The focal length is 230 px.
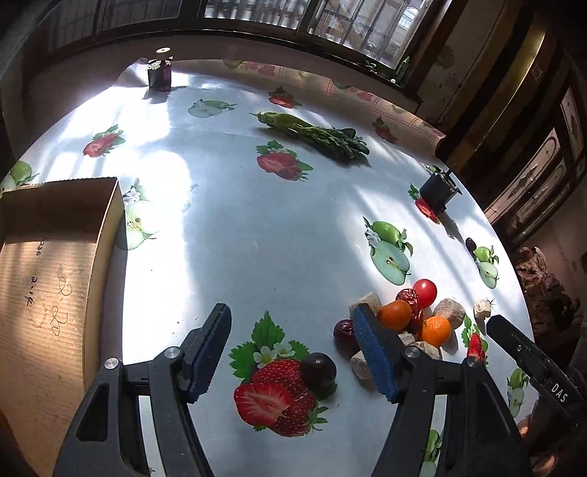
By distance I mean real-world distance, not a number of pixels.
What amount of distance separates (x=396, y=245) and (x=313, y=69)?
106.8 centimetres

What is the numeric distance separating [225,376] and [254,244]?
114 mm

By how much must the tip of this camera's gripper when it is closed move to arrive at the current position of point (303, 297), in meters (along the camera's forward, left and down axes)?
(0.053, -0.009, 0.007)

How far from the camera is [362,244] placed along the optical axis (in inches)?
9.40

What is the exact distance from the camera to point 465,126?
906mm

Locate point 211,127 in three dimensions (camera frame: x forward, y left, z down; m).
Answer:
(0.287, 0.120, -0.178)

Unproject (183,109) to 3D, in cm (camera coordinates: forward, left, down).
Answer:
(30.4, 18.8, -23.8)

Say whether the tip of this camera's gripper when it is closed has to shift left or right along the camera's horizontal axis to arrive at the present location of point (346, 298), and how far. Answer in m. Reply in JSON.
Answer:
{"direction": "right", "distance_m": 0.048}

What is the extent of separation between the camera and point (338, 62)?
2.722ft

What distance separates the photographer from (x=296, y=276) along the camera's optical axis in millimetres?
192

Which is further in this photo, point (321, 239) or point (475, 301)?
point (475, 301)

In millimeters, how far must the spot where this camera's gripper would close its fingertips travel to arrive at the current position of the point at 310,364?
46

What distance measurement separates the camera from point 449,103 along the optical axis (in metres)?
0.944

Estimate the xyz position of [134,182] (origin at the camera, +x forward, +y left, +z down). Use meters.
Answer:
(0.193, 0.170, -0.070)

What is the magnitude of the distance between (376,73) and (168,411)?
137.1cm

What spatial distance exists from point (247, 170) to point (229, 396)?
0.229 m

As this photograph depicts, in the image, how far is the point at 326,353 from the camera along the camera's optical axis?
0.161 metres

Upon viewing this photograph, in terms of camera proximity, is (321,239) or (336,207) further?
(336,207)

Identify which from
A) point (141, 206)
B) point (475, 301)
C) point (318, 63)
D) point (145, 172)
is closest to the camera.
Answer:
point (141, 206)

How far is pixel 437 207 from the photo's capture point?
1.148 ft

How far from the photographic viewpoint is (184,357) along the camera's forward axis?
0.069 metres

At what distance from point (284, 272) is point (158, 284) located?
0.345 feet

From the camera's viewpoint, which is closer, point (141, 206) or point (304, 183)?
point (141, 206)

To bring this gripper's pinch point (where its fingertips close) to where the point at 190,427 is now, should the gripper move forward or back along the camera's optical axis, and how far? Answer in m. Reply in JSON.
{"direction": "back", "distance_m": 0.087}

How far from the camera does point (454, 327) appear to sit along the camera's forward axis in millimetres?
192

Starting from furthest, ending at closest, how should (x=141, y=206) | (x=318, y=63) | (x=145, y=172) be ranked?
(x=318, y=63) → (x=145, y=172) → (x=141, y=206)

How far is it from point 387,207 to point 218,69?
493 mm
